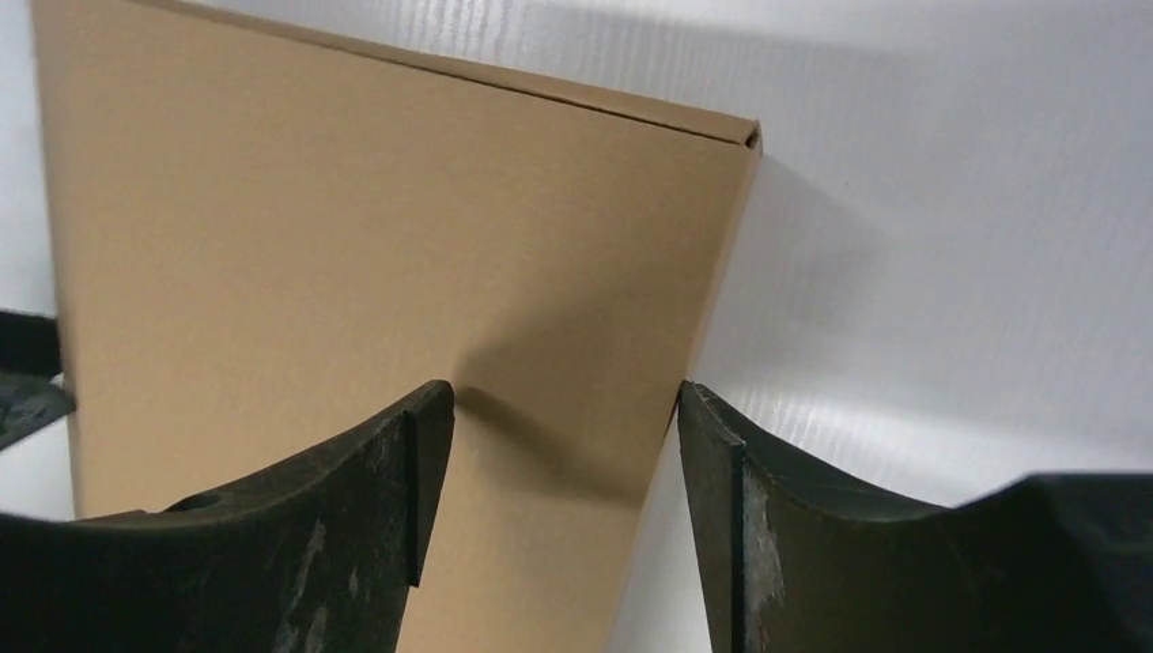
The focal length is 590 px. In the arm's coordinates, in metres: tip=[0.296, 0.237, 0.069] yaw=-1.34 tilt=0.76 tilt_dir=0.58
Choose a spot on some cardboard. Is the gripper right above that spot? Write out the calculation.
Cardboard: pixel (362, 218)
Spot straight below the gripper: (568, 394)
Error right in the image ≈ -0.055 m
Error up in the image ≈ 0.045 m
Image right, in the arm's axes = (cos(yaw), sin(yaw)) = (cos(-1.34), sin(-1.34)) = (0.229, -0.973)
Image up, in the arm's axes = (-sin(yaw), cos(yaw)) = (0.973, 0.229)
Move = error right * image right + error up * image up = -0.055 * (0.229, -0.973) + 0.045 * (0.973, 0.229) = (0.031, 0.064) m
Target = tip + move = (0.296, 0.237) + (0.031, 0.064) = (0.327, 0.301) m
Length of the move = sqrt(0.031^2 + 0.064^2) = 0.071 m
Lined up (within 0.02 m)? 0.071 >= 0.02, so no
